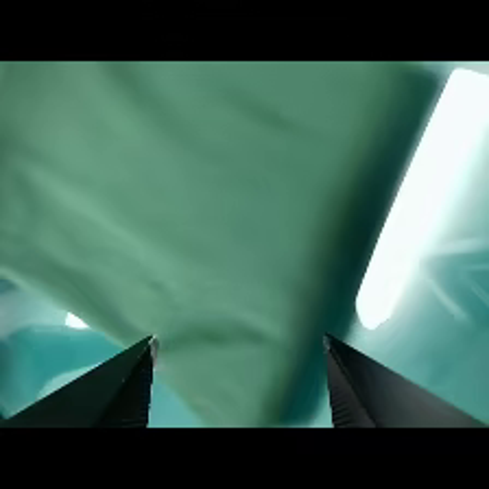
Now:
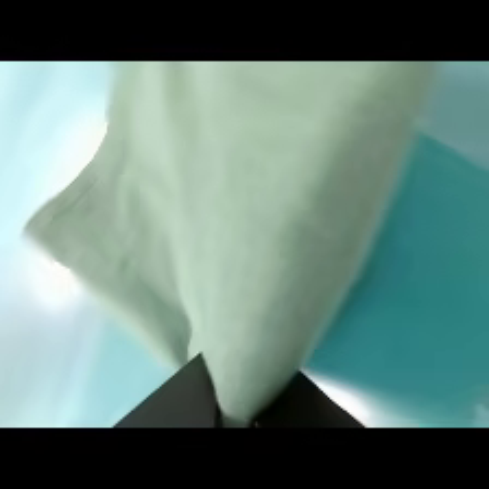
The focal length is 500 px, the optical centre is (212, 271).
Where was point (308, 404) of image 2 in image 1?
on the gripper
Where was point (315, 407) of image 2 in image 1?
on the gripper
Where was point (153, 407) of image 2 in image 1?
on the gripper
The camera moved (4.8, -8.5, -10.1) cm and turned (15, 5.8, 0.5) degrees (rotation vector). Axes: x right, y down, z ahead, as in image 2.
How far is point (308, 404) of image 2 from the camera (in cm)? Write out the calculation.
Match in image 1: it moves with the camera, so can't triangulate
Depth by eye: about 11.3 cm
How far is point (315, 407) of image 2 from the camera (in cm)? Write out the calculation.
Match in image 1: it moves with the camera, so can't triangulate
Depth by eye: about 11.2 cm
